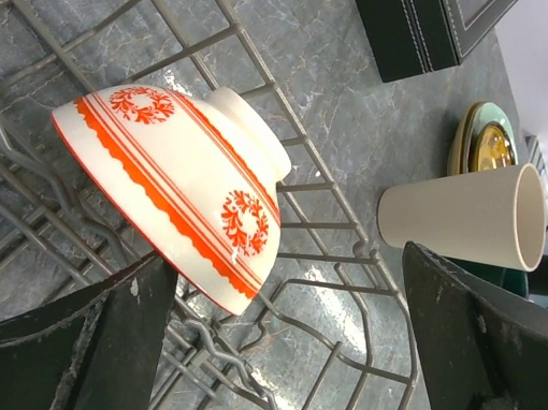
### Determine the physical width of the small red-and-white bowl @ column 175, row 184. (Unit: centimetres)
8.7 cm

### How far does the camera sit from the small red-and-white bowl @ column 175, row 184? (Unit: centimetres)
13.6 cm

